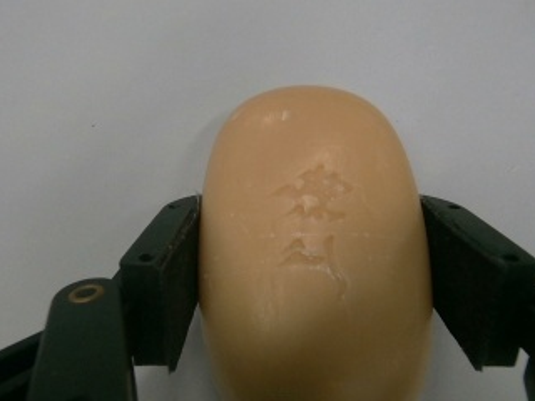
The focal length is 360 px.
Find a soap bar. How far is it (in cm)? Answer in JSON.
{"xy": [316, 273], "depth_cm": 7.2}
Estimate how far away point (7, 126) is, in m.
0.124
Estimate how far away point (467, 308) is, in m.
0.074
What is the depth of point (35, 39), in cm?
13.6
